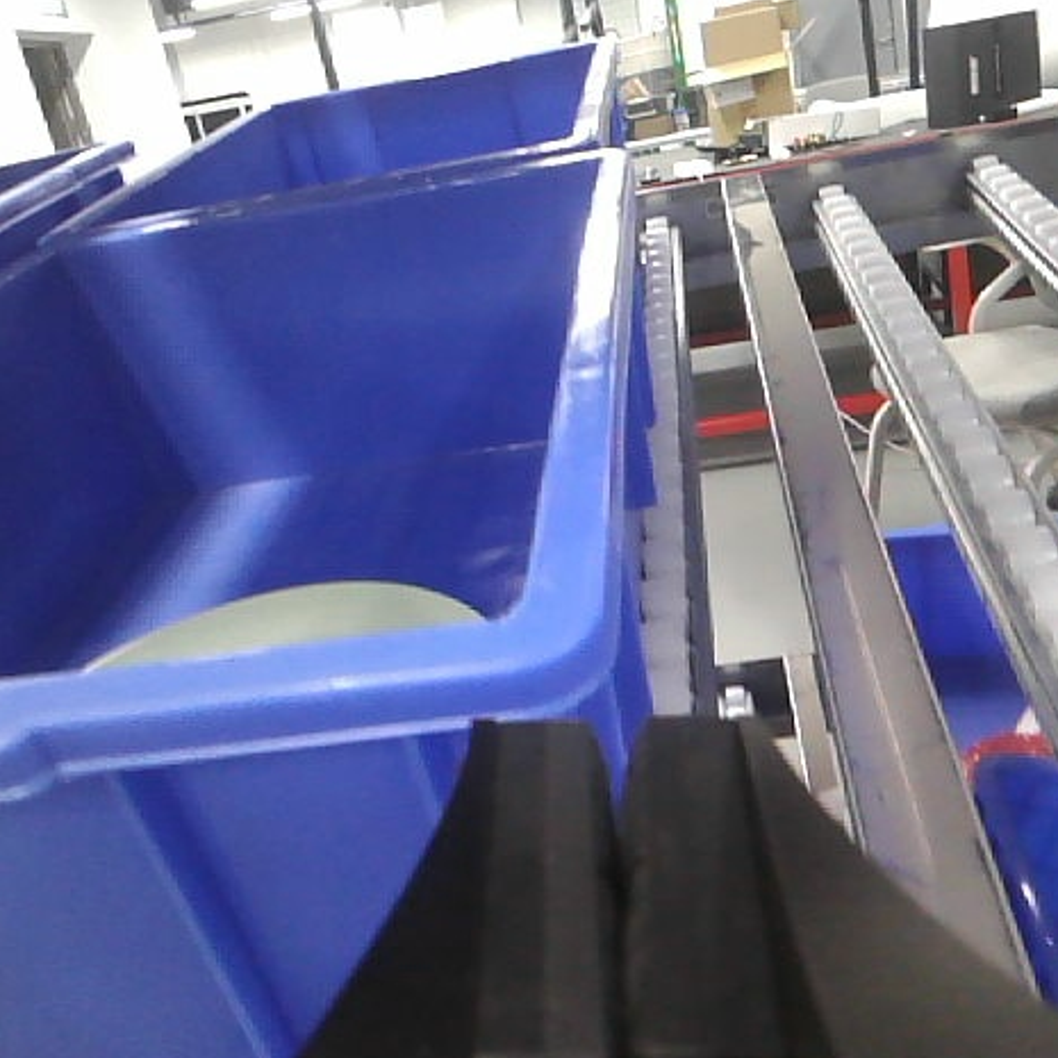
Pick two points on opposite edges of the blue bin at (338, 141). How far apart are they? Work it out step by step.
True size ≈ 34.4 cm
Endpoints: (139, 179), (613, 91)
Size in pixels = √((613 - 139)² + (179 - 91)²) = 482 px
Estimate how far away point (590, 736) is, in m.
0.11
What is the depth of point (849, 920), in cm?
8.2
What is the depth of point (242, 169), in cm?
97.8
